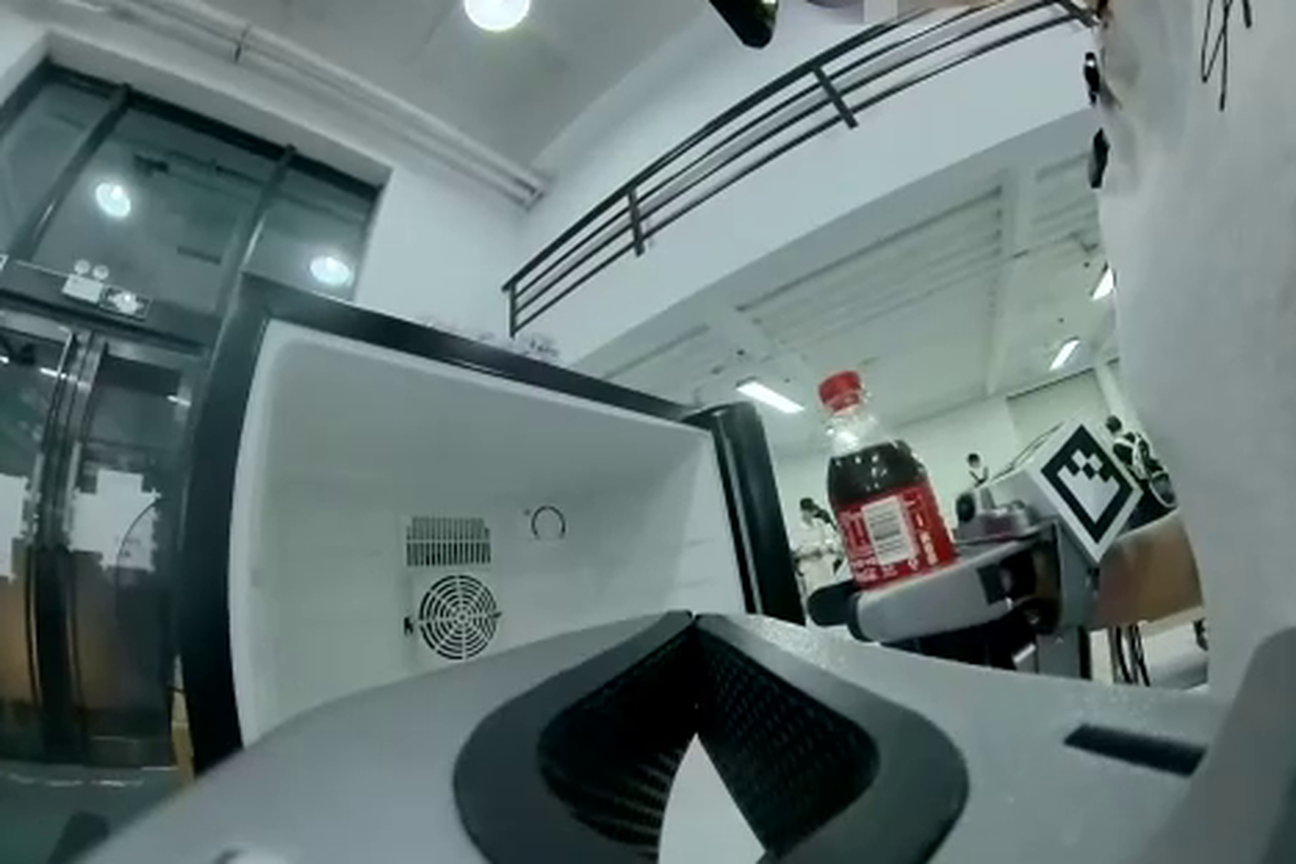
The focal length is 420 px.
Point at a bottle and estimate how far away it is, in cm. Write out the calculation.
Location: (879, 488)
Endpoints: (828, 490), (918, 461)
Size in pixels = sqrt((918 - 828)^2 + (490 - 461)^2) = 95 px
Actual size: about 5.6 cm
Distance from the camera = focal length * actual size / size in pixels = 420 * 5.6 / 95 = 24.8 cm
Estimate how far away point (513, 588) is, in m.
0.425
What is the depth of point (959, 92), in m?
1.620
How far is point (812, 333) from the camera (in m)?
3.253
